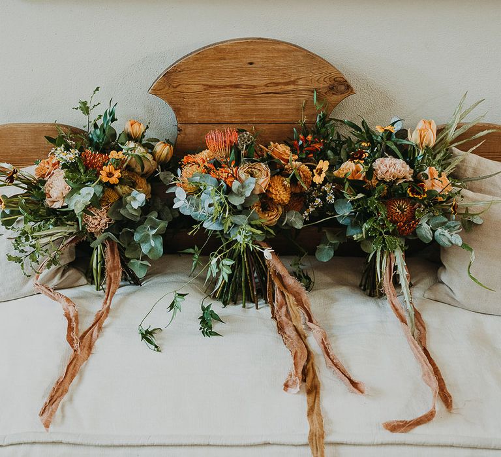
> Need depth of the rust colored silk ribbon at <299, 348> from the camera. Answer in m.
1.274 m.
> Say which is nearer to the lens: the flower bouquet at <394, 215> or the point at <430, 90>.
The flower bouquet at <394, 215>.
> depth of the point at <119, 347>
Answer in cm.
128.2 cm.
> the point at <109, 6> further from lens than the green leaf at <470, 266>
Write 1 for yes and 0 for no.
1
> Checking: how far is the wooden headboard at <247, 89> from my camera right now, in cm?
148.3 cm.
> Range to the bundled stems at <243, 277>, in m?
1.390 m.
